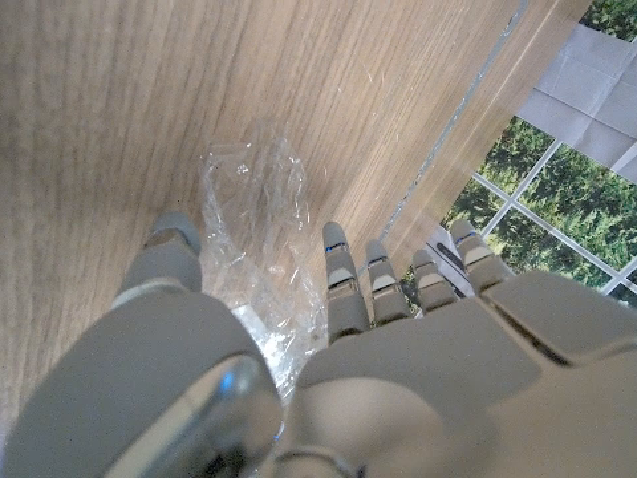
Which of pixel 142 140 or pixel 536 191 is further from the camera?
pixel 536 191

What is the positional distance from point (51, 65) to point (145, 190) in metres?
0.052

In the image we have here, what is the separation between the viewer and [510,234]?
0.516m

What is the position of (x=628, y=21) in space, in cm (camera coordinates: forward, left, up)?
(40.3, -46.8, 30.1)

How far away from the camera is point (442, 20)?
213 millimetres

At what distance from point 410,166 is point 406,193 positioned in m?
0.046

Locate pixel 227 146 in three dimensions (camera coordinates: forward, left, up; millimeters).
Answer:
(158, 45, 43)

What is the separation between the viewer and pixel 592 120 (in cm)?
43.3

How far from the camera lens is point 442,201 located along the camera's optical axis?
0.515m

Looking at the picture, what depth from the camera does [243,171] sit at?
0.171m

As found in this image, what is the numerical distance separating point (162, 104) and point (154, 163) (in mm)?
25

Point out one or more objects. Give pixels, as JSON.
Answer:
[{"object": "wrap", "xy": [250, 211]}]

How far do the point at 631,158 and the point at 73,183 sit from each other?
2.114 feet

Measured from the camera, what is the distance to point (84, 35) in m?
0.102

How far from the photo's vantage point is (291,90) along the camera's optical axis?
16.3 centimetres

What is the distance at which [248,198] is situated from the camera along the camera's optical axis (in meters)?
0.182

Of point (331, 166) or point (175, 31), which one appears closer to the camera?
point (175, 31)

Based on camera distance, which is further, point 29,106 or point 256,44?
point 256,44
